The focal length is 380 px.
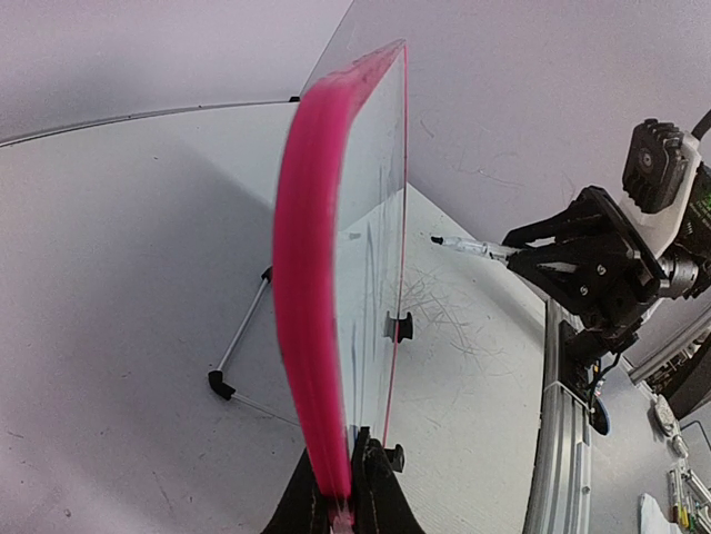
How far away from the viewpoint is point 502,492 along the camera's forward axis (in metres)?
0.327

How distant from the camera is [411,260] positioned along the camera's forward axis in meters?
0.555

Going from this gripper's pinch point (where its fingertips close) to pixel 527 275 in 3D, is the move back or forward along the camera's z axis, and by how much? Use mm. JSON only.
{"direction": "forward", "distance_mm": 126}

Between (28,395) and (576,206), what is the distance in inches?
15.68

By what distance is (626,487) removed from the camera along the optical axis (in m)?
0.413

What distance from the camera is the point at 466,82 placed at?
2.229 ft

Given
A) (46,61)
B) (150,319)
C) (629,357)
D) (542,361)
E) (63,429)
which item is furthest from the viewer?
(629,357)

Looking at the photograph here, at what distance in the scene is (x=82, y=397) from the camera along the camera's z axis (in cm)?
20.7

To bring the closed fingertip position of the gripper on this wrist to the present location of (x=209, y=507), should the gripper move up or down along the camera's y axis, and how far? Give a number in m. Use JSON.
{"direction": "down", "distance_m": 0.113}

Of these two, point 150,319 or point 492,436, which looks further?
point 492,436

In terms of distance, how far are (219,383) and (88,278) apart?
14.5 cm

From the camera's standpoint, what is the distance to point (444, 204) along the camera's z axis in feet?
2.581

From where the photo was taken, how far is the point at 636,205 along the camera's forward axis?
19.0 cm

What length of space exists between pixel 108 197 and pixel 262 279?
0.624 feet

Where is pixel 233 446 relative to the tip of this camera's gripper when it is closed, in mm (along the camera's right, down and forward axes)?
(-82, 84, 152)

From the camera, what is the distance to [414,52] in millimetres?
701

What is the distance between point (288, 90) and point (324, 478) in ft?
2.810

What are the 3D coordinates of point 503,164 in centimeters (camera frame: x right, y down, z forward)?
(31.8, -19.3, 70.2)

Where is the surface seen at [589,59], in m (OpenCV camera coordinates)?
(0.459, -0.378, 0.544)

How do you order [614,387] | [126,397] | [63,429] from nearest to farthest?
[63,429] < [126,397] < [614,387]

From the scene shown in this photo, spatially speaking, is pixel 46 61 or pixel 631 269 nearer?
pixel 631 269

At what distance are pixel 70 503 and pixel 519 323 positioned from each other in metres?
0.646

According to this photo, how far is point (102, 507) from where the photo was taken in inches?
6.53

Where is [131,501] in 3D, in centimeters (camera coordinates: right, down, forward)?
(-13.6, 15.3, 18.0)

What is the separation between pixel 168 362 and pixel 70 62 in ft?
1.272

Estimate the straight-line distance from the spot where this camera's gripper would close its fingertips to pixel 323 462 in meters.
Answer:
0.037
